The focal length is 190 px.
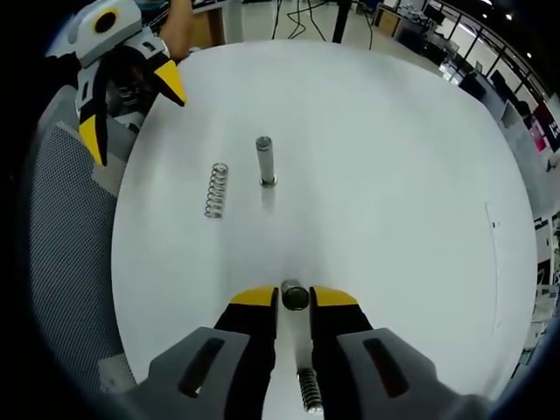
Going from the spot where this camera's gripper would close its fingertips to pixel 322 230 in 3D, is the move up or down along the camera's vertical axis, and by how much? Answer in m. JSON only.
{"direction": "up", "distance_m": 0.041}

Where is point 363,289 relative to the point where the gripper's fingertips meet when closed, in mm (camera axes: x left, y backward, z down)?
(-65, -20, 11)

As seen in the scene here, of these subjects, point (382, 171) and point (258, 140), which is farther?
point (382, 171)

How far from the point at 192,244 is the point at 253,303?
0.098 meters

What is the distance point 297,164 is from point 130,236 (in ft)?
0.669

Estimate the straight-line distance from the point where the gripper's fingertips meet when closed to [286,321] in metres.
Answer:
0.035

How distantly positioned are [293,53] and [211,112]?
0.745 ft

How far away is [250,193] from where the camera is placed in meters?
0.172

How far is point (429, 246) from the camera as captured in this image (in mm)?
160

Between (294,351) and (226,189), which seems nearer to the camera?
(294,351)

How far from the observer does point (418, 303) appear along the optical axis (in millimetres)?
138

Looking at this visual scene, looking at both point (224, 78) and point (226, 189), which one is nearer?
point (226, 189)

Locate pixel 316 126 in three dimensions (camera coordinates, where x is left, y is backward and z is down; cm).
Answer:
(-3.5, -20.6, -9.7)

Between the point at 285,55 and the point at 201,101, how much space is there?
19.8 centimetres

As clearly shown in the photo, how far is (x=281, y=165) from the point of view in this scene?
18.4cm

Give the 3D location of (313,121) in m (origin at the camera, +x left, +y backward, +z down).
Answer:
(-0.033, -0.209, -0.106)

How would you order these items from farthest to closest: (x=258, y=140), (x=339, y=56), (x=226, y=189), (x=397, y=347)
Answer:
(x=339, y=56)
(x=226, y=189)
(x=258, y=140)
(x=397, y=347)

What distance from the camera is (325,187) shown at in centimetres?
17.8

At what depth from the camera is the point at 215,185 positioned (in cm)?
17.4

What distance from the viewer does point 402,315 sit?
0.135 metres

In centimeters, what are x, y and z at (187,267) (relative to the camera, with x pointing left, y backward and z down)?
(9.0, -14.6, 5.4)

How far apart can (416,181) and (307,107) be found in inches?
6.68

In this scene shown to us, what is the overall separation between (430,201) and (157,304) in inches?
12.77

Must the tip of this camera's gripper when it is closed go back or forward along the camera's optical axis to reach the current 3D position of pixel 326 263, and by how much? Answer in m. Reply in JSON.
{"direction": "forward", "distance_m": 0.027}

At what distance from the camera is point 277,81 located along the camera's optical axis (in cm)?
23.8

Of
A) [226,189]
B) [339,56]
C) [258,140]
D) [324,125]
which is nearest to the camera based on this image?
[258,140]

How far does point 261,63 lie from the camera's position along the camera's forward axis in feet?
0.855
